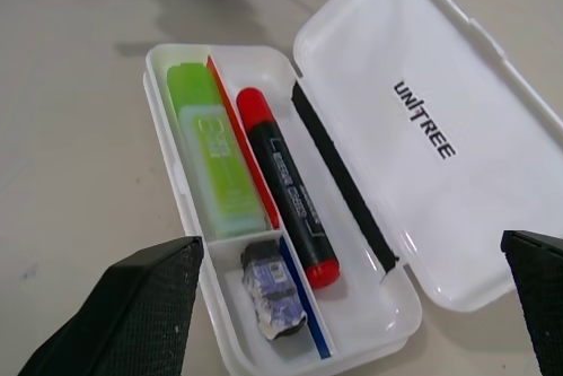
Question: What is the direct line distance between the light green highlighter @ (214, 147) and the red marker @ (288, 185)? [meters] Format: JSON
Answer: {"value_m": 0.043}

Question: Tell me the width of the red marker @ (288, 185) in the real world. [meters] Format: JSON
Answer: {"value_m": 0.017}

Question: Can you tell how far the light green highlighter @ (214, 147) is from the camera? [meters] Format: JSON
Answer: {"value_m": 0.227}

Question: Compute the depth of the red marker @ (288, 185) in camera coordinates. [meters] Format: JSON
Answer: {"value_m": 0.225}

